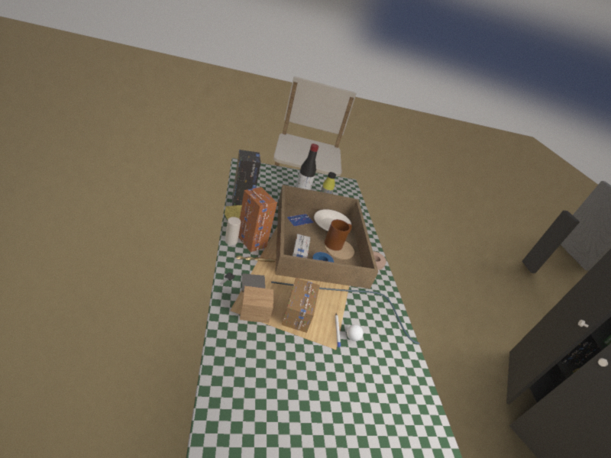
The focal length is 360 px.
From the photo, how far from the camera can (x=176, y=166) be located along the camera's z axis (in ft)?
9.00

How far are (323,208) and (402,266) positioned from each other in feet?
4.06

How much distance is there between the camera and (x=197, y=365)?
1560 millimetres

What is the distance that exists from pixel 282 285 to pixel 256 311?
0.544ft

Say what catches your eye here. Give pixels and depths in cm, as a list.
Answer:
- mug (337, 236): 119.5 cm
- card (300, 220): 132.9 cm
- box (301, 246): 116.2 cm

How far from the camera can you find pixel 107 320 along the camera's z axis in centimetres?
162.3

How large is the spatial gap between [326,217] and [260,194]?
372mm

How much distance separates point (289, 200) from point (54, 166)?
1898mm

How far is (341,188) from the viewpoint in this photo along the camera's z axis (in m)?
1.60

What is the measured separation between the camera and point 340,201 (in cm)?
139.9

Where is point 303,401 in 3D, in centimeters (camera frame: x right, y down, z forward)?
(-0.4, 37.8, 80.0)

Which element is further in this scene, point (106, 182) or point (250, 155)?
point (106, 182)

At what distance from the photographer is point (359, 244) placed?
127.6cm

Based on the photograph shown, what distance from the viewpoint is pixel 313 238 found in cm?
126.3

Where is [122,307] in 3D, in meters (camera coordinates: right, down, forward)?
(-0.850, 0.364, 1.693)

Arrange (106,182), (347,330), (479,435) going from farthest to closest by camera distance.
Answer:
(106,182)
(479,435)
(347,330)

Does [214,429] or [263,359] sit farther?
[263,359]

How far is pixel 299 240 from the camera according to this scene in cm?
118.4
